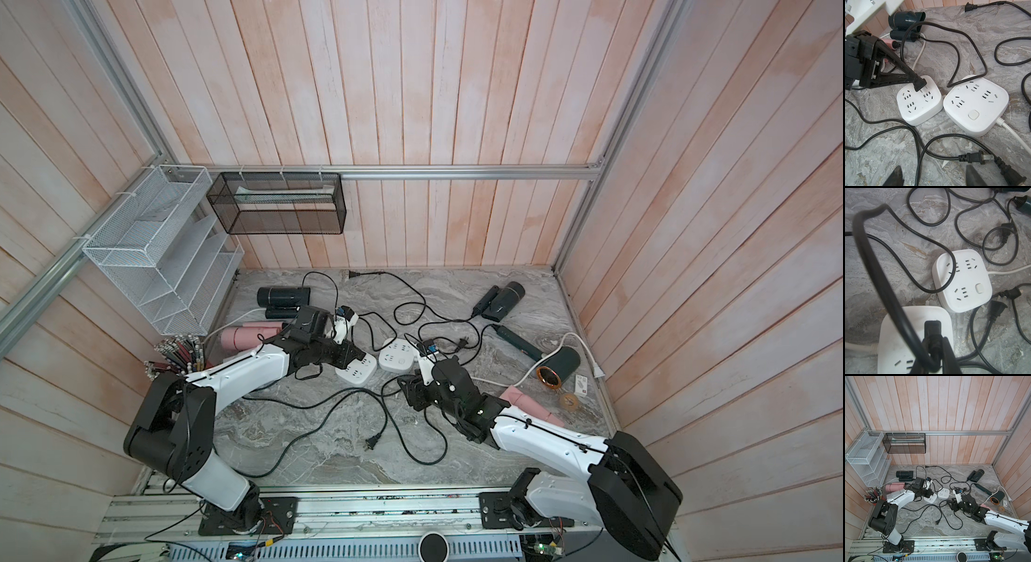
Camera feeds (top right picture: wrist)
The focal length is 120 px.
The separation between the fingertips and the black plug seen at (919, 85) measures 17.0 cm.
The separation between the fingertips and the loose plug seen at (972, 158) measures 11.3 cm.
